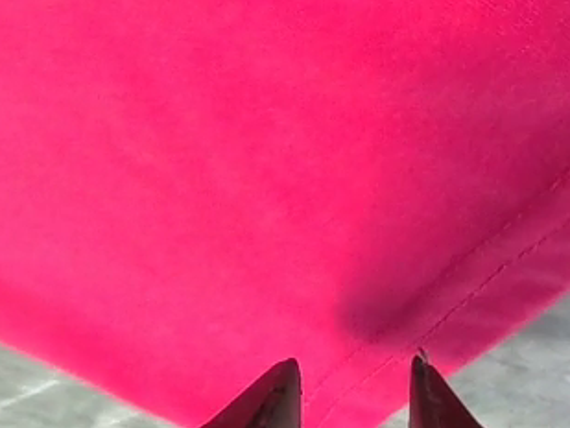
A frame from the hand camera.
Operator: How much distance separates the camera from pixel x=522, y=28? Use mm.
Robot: About 99 millimeters.
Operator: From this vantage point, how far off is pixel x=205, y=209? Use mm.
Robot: About 145 millimeters.
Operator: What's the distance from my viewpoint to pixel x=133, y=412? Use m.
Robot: About 0.223 meters.
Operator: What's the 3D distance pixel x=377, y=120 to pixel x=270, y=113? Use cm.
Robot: About 1.8 centimeters.
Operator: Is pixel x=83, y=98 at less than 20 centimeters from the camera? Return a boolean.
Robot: True
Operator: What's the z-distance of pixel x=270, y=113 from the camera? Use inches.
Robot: About 4.8 inches.
